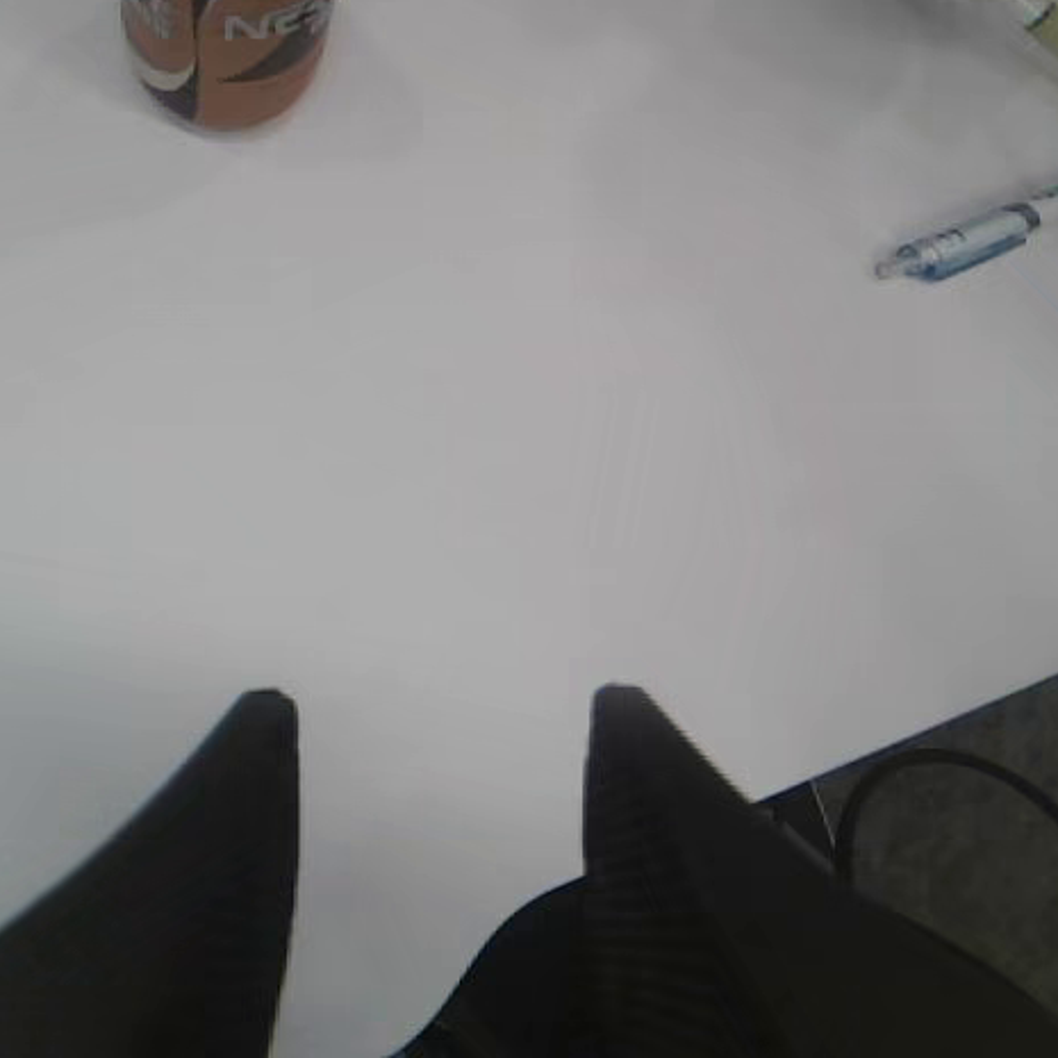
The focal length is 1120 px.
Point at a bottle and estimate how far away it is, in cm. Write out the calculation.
Position in the image: (228, 39)
Edges: (130, 47), (321, 47)
Span in the image = 321 − 130 = 191 px
Real span ≈ 5.2 cm
Distance from the camera = focal length × real span / span in the image = 1120 × 5.2 / 191 = 30.5 cm
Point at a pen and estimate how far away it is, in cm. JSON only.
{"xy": [997, 233], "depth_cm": 38.4}
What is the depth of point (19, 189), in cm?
32.2
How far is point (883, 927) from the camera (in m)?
0.075
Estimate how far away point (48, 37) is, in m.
0.331
